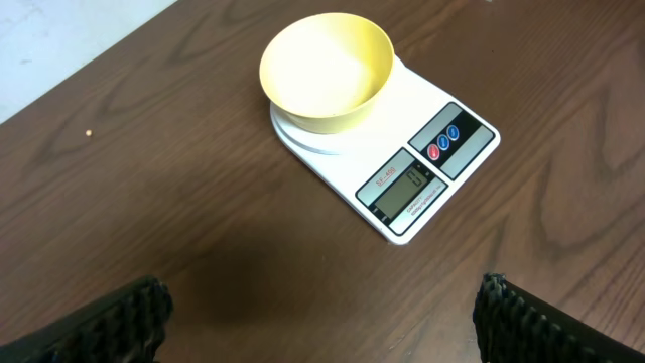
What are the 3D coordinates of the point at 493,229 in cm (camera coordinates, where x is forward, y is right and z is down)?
(28.7, 14.9, 4.1)

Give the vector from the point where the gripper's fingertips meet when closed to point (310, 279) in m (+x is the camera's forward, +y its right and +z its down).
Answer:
(0.190, -0.011, 0.051)

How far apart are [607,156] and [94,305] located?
39.7 cm

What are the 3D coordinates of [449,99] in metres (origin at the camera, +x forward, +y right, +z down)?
(0.328, 0.126, -0.083)

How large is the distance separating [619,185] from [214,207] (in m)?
0.378

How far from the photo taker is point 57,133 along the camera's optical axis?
397mm

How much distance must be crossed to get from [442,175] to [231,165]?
8.38 inches

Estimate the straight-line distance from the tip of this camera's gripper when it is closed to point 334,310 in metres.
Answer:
0.192

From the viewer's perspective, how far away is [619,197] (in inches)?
11.30

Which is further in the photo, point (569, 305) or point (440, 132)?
point (440, 132)

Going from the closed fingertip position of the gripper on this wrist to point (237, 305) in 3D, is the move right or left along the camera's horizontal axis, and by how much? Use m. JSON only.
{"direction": "left", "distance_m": 0.075}

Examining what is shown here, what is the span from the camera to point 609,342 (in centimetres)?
6.3

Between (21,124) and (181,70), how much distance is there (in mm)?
212

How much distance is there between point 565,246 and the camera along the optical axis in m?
0.274

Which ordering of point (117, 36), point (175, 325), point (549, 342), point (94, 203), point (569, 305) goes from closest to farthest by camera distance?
1. point (549, 342)
2. point (569, 305)
3. point (175, 325)
4. point (94, 203)
5. point (117, 36)

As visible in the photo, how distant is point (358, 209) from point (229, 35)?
0.311 metres

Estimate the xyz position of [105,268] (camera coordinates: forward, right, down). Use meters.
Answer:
(0.312, -0.211, 0.083)

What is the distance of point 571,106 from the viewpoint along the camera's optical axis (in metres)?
0.333

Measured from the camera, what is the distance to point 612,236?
27.3cm

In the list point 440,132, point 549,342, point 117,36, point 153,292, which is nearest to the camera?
point 549,342

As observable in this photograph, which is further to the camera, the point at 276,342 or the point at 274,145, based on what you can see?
the point at 274,145

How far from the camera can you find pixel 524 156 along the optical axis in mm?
314

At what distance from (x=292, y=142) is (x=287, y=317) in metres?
0.159

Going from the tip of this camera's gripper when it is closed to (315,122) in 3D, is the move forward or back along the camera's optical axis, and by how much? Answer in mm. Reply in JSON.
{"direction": "forward", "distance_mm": 176}

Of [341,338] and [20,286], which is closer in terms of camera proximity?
[341,338]

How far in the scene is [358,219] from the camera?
1.002 feet

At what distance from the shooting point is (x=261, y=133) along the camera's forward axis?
0.361m
